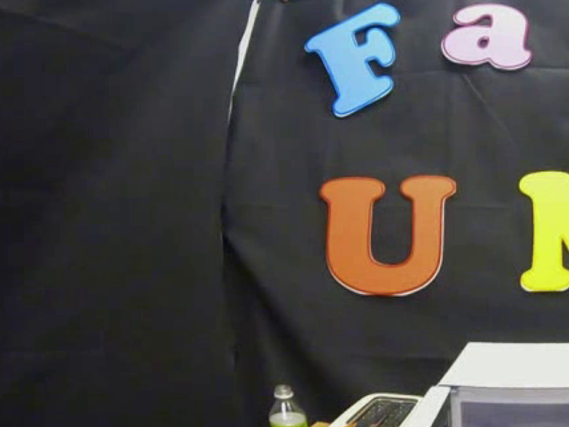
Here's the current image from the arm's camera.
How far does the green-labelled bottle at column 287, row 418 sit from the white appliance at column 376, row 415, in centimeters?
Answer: About 13.9 cm.
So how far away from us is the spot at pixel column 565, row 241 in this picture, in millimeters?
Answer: About 716 mm.
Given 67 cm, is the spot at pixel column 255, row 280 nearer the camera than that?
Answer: No.
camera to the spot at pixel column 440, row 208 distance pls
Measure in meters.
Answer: About 0.864 m.
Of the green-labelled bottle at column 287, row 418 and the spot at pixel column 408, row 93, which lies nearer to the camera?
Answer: The green-labelled bottle at column 287, row 418.
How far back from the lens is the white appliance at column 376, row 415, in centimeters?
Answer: About 56.0 cm.
